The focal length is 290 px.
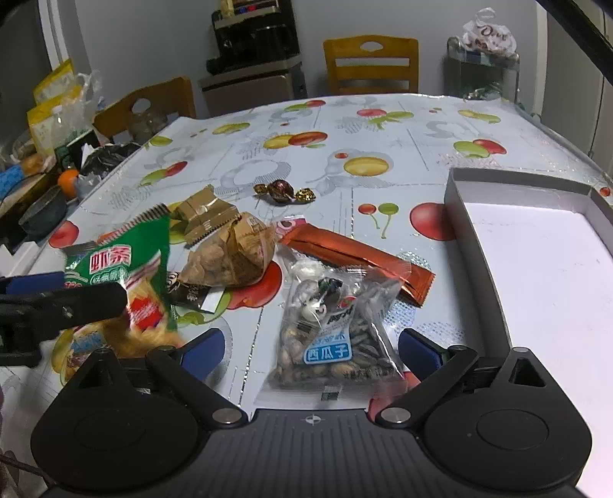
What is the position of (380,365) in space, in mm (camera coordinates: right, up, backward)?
(33, -50, -131)

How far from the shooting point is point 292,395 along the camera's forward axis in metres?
0.152

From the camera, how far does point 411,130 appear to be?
393 mm

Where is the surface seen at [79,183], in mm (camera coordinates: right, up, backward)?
(-440, 149, -389)

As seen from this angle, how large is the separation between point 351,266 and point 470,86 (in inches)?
55.93

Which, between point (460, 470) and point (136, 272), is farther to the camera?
point (136, 272)

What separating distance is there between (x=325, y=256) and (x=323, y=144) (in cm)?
24.1

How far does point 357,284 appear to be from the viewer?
169 mm

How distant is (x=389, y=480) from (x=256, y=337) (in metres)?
0.156

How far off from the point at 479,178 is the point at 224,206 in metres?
0.248

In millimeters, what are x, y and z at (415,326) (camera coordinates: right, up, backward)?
(65, -41, -171)

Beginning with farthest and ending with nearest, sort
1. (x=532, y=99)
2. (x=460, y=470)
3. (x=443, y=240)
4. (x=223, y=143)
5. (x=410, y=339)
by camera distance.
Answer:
1. (x=532, y=99)
2. (x=223, y=143)
3. (x=443, y=240)
4. (x=410, y=339)
5. (x=460, y=470)

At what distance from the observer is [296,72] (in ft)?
3.500

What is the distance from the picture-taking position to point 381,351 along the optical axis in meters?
0.134

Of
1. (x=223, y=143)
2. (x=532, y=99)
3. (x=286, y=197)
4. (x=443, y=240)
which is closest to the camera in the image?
(x=443, y=240)

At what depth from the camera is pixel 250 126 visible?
1.672ft

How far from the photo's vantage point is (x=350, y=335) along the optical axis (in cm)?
14.1

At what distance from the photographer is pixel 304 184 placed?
31.2cm

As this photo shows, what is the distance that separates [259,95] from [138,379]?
1176mm

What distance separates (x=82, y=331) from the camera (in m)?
0.127

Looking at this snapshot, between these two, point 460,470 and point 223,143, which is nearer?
point 460,470

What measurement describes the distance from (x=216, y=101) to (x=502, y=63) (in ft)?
4.172

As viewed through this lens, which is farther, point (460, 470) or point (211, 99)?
point (211, 99)
